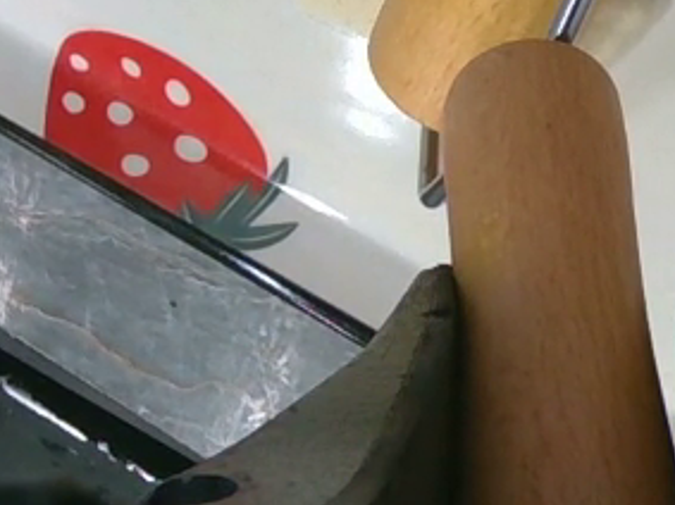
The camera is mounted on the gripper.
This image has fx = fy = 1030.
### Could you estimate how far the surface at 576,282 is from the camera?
Looks like 0.129 meters.

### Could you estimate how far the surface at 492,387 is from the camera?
Looks like 0.124 meters.

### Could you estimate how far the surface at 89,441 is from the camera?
Looks like 0.374 meters.

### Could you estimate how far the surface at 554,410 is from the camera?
Looks like 0.117 meters.

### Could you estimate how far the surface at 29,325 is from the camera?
Looks like 0.365 meters.

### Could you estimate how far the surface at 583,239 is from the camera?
Looks like 0.133 meters.

